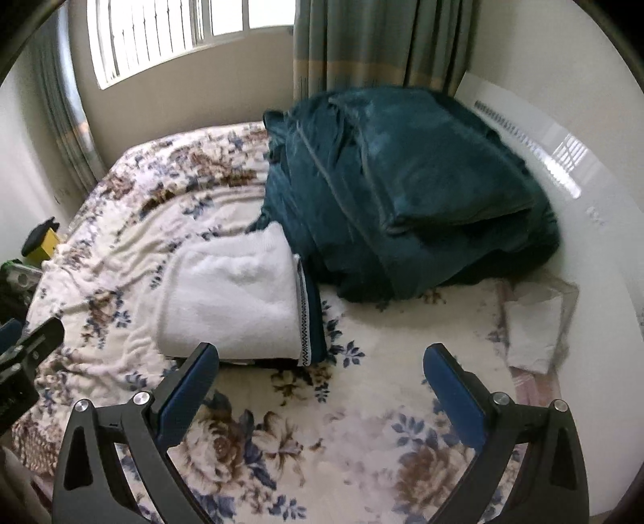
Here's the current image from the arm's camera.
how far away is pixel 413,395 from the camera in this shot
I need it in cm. 43.3
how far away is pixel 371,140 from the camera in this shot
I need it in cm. 58.0
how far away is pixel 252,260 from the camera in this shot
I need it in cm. 45.6
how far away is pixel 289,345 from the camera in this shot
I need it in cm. 39.3
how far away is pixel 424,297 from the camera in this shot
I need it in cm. 56.5
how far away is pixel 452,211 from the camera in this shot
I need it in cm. 43.6
